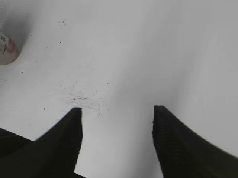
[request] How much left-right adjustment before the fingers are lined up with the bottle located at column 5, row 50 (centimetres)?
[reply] For the fingers to line up with the bottle located at column 5, row 50, the hand should shift 21.3 cm to the left.
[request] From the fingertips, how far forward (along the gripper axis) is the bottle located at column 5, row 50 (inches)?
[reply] In the pointing direction, the distance still to close between the jaws and the bottle located at column 5, row 50 is 10.1 in.
